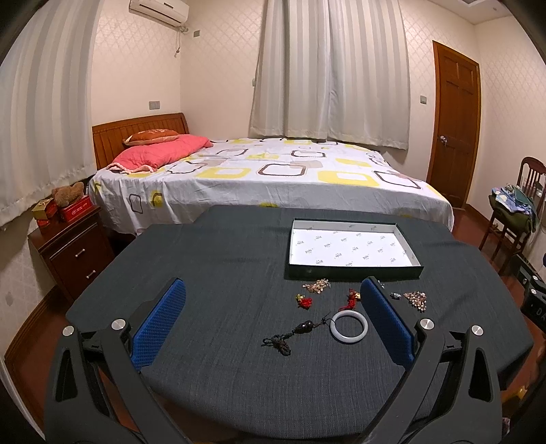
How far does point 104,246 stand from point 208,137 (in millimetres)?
1705

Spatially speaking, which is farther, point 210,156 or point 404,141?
point 404,141

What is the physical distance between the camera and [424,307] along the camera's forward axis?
32.7 centimetres

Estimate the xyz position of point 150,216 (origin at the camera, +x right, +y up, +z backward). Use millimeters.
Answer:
(-631, 25, -951)

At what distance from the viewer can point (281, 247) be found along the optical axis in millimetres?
547

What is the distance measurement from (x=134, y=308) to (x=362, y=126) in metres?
2.174

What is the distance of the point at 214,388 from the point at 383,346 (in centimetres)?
27.9

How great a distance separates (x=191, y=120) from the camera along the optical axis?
2128 millimetres

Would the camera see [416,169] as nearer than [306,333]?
No

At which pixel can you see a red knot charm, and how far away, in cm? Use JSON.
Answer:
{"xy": [304, 302], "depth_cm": 37.4}

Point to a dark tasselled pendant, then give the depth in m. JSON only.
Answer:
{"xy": [306, 327], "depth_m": 0.326}

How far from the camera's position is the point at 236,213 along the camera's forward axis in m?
0.741

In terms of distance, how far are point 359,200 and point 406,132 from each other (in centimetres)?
168.3

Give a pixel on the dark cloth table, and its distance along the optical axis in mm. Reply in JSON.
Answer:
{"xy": [218, 260], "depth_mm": 496}

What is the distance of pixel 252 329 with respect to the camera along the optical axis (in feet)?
1.078

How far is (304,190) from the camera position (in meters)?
0.804

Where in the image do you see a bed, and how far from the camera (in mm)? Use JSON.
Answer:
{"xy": [266, 178], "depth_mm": 878}

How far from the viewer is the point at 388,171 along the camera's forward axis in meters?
1.057

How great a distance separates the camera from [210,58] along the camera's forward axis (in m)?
1.757

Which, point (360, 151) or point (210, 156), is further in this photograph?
point (360, 151)

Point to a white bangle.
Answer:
[349,326]

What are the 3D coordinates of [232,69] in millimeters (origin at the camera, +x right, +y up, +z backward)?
(-434, 1622, -1806)

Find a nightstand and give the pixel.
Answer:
(72, 249)
